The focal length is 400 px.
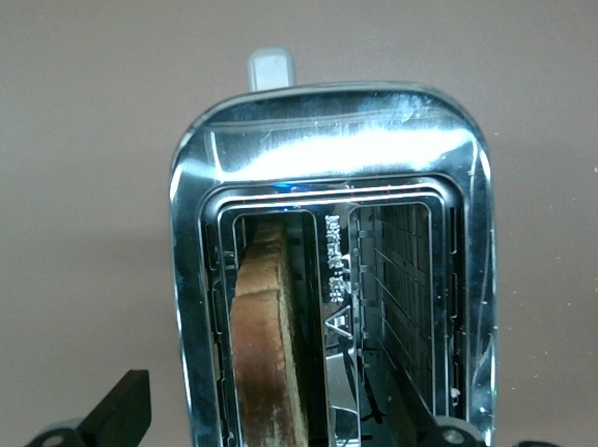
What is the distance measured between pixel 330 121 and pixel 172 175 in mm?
73

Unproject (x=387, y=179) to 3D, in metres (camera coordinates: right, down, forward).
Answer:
(0.038, -0.019, 0.175)

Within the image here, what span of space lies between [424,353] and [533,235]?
23.7 centimetres

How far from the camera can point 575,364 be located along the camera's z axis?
38.5 centimetres

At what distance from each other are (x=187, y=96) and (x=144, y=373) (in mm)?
267

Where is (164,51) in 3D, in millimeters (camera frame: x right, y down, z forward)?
(-116, -149, 345)

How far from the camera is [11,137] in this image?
35.1 cm

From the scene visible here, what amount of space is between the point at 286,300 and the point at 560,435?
0.385 meters

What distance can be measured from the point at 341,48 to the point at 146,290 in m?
0.279

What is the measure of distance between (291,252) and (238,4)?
0.253 metres

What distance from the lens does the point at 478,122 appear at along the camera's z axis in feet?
1.169

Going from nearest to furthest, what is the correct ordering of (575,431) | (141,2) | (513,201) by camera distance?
1. (141,2)
2. (513,201)
3. (575,431)

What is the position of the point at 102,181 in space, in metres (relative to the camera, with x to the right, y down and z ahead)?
(-0.177, -0.038, 0.357)

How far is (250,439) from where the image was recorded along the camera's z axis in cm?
13.9

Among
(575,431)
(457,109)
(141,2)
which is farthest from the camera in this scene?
(575,431)

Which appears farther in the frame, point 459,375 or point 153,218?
point 153,218

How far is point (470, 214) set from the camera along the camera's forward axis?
0.590 feet

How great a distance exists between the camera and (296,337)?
184 millimetres

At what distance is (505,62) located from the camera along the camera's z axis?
35.0cm

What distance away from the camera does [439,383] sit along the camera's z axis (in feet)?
0.632

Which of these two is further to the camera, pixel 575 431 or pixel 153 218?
pixel 575 431

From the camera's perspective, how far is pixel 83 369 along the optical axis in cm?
37.8
